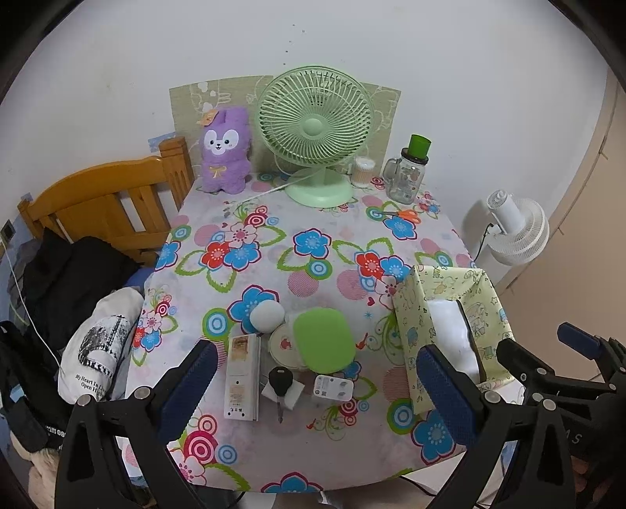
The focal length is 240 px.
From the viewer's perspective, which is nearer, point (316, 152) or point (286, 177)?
point (316, 152)

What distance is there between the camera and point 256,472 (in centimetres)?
22.4

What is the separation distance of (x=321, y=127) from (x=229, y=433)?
0.492 metres

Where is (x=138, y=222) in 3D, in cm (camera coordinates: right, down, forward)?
(-63.2, -18.1, 67.4)

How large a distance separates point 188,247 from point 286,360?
0.308 m

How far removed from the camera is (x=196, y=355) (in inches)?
3.59

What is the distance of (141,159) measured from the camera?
489 mm

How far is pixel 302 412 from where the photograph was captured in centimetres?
28.6

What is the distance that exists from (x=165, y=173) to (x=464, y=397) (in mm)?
736

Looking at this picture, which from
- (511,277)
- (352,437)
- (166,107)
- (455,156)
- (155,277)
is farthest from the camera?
(511,277)

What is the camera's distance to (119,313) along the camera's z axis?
462 millimetres

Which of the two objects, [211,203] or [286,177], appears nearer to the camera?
[211,203]

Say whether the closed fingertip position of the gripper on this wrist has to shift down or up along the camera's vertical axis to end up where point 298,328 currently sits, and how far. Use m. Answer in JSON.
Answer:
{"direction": "down", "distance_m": 0.039}

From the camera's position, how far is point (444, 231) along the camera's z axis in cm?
54.8

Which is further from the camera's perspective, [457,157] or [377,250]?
[457,157]

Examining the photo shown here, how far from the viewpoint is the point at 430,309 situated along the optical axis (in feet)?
1.281

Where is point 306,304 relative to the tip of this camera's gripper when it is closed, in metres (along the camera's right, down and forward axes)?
(-0.014, 0.016, 0.260)

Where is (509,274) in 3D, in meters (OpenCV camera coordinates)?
(1.192, 0.008, 1.126)

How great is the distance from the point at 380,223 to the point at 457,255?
203 millimetres

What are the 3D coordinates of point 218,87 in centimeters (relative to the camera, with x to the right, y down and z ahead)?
(-23.6, -45.3, 42.0)

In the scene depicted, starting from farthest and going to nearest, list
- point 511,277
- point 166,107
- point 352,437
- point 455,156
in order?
point 511,277 > point 455,156 > point 166,107 > point 352,437

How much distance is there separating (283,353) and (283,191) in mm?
411

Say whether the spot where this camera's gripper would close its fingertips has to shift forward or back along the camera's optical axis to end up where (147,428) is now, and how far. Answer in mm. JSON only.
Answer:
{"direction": "back", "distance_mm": 84}

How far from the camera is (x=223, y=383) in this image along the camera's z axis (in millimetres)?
298

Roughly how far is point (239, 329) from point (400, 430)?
28.5 centimetres

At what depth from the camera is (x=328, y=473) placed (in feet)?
0.763

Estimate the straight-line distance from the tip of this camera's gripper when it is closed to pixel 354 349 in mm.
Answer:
191
